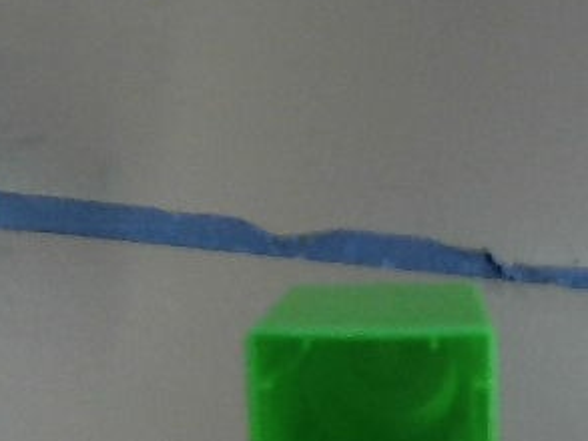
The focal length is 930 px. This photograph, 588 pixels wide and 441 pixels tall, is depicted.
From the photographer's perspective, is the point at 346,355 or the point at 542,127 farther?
the point at 542,127

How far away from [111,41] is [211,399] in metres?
0.105

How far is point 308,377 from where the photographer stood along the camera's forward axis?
15.6 centimetres

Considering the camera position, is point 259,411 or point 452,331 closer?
point 259,411

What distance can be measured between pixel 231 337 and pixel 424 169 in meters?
0.074

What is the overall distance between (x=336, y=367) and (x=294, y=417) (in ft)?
0.060

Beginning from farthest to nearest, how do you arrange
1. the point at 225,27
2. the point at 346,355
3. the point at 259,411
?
the point at 225,27 → the point at 346,355 → the point at 259,411

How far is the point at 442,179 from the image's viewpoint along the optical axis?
0.877ft

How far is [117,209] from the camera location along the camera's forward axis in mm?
268

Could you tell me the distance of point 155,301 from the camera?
270 millimetres

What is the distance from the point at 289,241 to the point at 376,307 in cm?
5.9

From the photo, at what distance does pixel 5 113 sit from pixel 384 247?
0.111 meters

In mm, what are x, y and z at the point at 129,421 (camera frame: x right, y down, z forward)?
(-47, 58, 274)

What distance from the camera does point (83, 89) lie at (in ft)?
0.867

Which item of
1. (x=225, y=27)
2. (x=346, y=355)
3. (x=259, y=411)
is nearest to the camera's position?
(x=259, y=411)

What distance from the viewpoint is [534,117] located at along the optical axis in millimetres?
265

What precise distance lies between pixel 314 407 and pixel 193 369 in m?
0.120

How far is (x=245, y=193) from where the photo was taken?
26.7 cm

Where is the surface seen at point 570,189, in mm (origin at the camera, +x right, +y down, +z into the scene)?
(81, -9, 268)

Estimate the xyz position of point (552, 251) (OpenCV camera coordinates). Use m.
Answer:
(0.076, 0.009, 0.270)

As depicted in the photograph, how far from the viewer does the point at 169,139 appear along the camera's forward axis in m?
0.266

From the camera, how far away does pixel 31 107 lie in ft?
0.868
